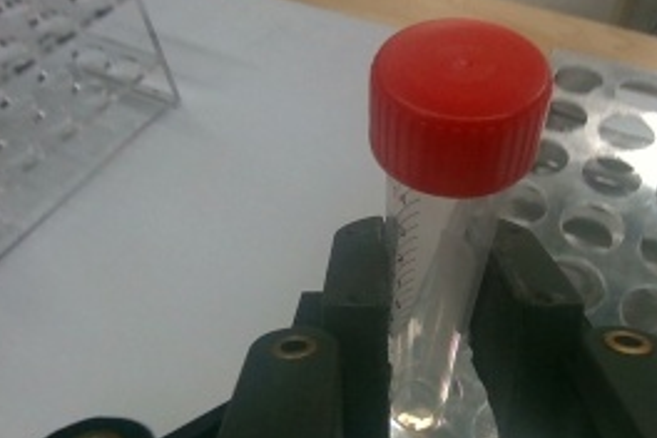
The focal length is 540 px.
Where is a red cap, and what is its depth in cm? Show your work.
Location: (461, 75)
Opposite edges: (461, 21), (461, 197)
Size in the image = 197 − 21 = 176 px
Real size ≈ 2.1 cm
Depth = focal length × real size / size in the image = 540 × 2.1 / 176 = 6.4 cm
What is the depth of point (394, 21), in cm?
39.7
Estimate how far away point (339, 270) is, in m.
0.08
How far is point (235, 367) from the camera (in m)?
0.22
